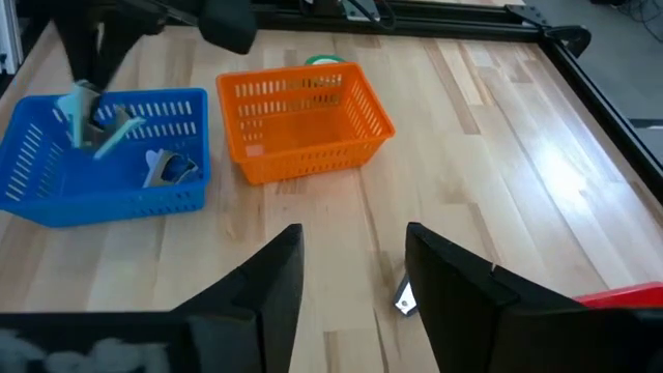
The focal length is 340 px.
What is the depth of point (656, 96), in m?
1.930
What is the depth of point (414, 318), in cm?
27.8
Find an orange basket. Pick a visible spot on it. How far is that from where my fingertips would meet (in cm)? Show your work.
Where the fingertips would meet: pixel (362, 241), depth ≈ 10.9 cm
Orange basket: pixel (309, 125), depth ≈ 38.3 cm
Forward = object depth - fingertip depth = 38.3 - 10.9 = 27.4 cm
Right of the fingertips ≈ -3.3 cm
Down from the fingertips ≈ -8.4 cm
Straight-line distance = √(forward² + right² + down²) = √(27.4² + (-3.3)² + (-8.4)²) = 28.8 cm
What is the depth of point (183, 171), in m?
0.315
